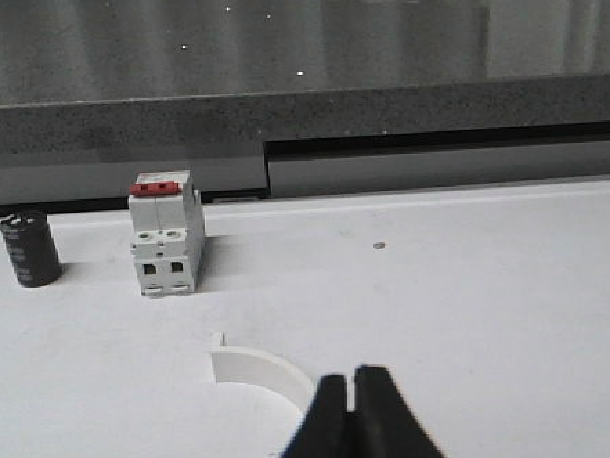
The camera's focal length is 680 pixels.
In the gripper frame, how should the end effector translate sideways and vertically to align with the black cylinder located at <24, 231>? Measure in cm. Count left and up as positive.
(22.2, -8.7)
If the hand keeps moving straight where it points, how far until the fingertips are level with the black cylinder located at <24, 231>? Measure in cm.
33.2
